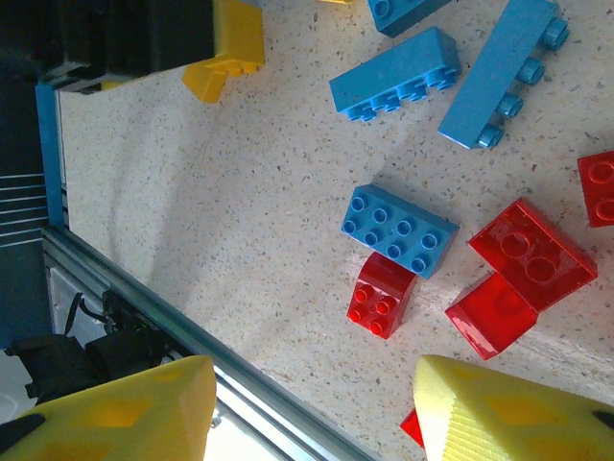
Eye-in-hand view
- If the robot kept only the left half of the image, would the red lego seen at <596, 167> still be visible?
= no
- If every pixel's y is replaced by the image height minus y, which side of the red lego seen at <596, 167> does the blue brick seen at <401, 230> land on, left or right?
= left
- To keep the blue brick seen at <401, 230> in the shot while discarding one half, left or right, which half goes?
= left
